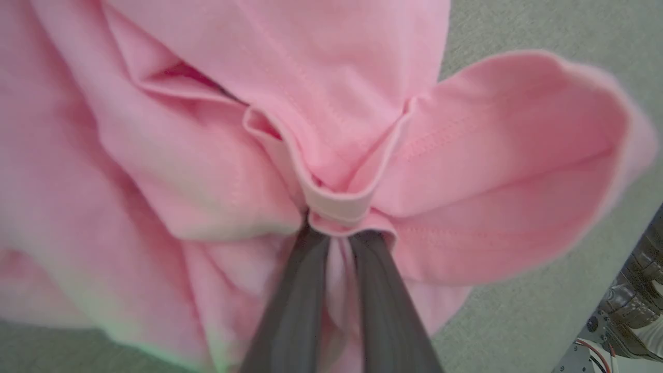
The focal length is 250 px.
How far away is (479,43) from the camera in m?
0.13

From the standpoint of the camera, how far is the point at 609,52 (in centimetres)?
15.2

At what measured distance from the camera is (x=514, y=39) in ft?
0.45

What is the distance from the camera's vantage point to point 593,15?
0.501ft

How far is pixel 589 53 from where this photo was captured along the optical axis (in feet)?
0.49

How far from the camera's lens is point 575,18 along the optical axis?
14.9 cm

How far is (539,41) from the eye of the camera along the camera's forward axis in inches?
5.53
